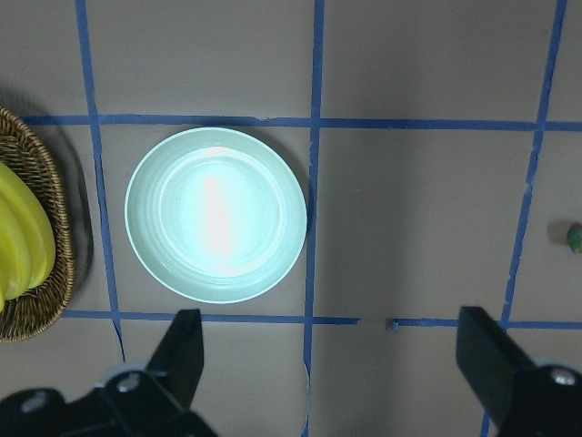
pixel column 283, row 79/pixel column 374, row 313 closer to camera: Pixel column 283, row 79
depth at pixel column 564, row 18: 42.1 cm
real distance pixel column 283, row 79 to pixel column 285, row 238: 17.1 cm
pixel column 138, row 349 observed depth: 53.5 cm
lens-to-pixel column 566, row 65 distance: 43.3 cm
sensor-to-pixel column 263, row 197 distance: 46.8 cm
